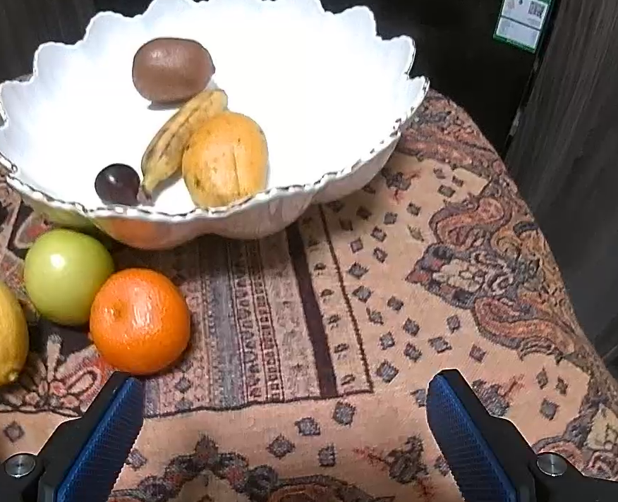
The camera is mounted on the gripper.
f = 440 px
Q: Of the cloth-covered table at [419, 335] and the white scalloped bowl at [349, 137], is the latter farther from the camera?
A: Yep
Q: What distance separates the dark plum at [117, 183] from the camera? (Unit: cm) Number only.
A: 23.3
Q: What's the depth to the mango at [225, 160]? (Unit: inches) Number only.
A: 9.0
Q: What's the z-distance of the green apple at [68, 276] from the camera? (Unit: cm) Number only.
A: 18.1
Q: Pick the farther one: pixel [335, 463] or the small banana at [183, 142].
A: small banana at [183, 142]
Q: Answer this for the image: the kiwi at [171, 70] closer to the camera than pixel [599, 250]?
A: Yep
